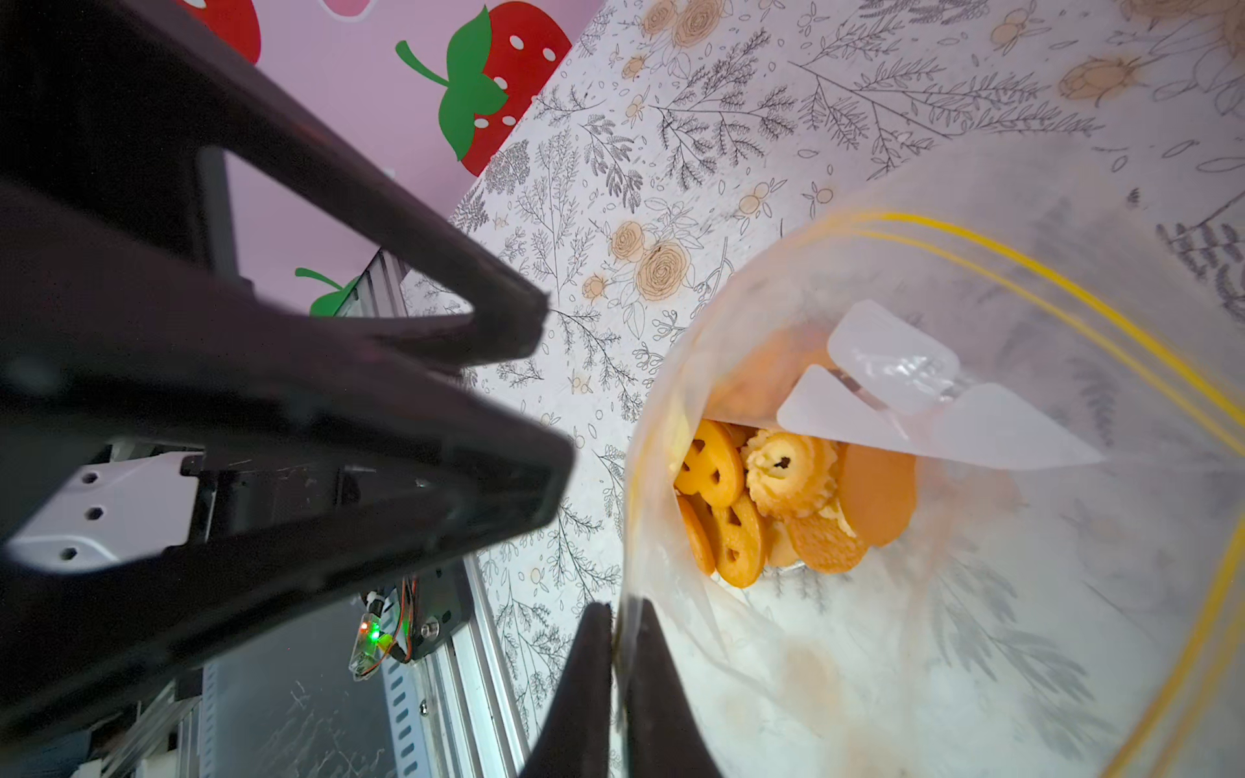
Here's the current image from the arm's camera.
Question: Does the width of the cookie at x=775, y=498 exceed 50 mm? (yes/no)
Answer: no

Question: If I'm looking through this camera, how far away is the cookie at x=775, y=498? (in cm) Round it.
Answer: about 18 cm

